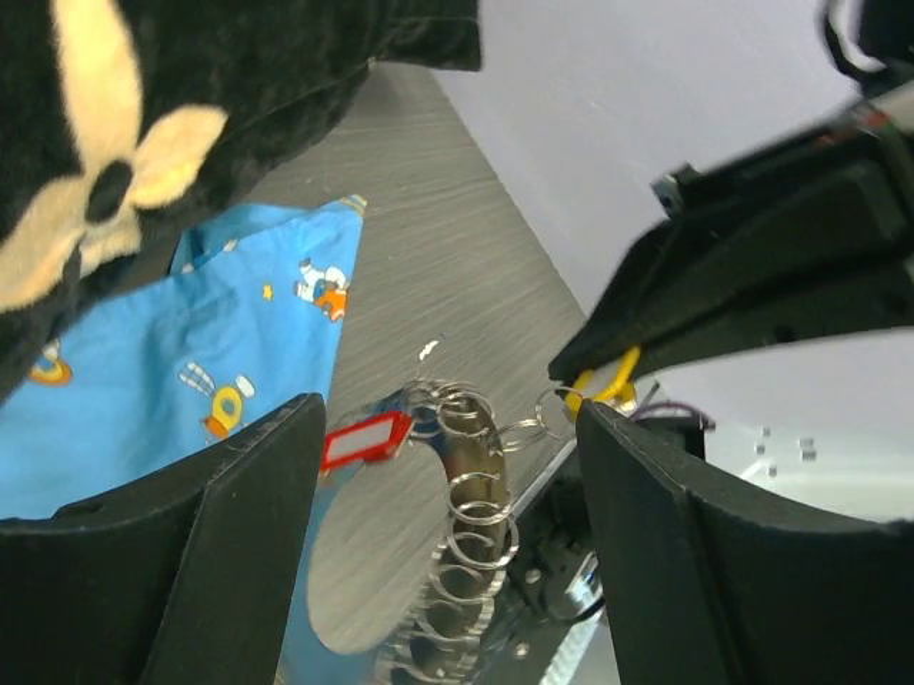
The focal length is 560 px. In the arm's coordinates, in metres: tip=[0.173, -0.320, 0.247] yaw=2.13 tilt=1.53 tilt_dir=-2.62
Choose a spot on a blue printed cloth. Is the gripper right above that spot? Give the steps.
Blue printed cloth: at (173, 364)
Spot straight below the gripper: (166, 572)
Offset right in the image ≈ -0.034 m
Offset up in the image ≈ 0.105 m
Image right, in the arm's axes = (cos(yaw), sin(yaw)) = (cos(2.13), sin(2.13)) = (-0.531, 0.848)
Image up, in the arm's axes = (-sin(yaw), cos(yaw)) = (-0.848, -0.531)
Move = offset right × image right + offset up × image up = -0.034 × (-0.531, 0.848) + 0.105 × (-0.848, -0.531) = (-0.071, -0.085) m
New position = tip + move = (0.173, -0.320) + (-0.071, -0.085) = (0.102, -0.405) m
Length of the move = √((-0.071)² + (-0.085)²) = 0.111 m
Lined up (within 0.02 m)? 0.111 ≥ 0.02, so no
